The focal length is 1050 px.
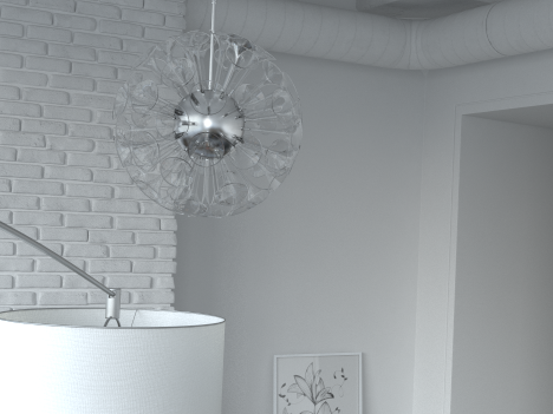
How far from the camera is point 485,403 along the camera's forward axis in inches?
266

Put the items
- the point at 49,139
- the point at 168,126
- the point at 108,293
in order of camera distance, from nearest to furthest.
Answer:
the point at 108,293 → the point at 168,126 → the point at 49,139

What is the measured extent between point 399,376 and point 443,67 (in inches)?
81.5

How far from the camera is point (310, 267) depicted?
21.7 feet

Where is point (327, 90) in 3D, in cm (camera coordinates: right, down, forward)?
(33, -74, 667)

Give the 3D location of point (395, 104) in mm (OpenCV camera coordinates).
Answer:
(788, -681, 6910)

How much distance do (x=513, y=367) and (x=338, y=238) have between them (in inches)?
58.0

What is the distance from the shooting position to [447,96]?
22.3 ft

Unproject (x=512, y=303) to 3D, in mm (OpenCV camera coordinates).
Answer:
(1567, 645, 6868)

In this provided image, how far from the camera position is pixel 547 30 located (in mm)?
5388

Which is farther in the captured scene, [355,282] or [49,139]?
[355,282]

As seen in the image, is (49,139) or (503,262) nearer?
(49,139)

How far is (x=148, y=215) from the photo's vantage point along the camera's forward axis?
549cm

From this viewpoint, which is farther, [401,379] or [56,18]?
[401,379]

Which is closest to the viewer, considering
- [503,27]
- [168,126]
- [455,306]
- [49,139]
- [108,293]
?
[108,293]

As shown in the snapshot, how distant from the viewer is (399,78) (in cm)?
693

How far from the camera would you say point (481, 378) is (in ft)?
22.1

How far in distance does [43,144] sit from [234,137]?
7.86ft

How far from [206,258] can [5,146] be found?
5.07 feet

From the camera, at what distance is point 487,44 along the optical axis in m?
5.83

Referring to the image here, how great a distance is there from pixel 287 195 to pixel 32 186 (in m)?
1.83

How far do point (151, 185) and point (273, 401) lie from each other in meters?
3.65

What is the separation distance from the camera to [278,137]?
6.50 m
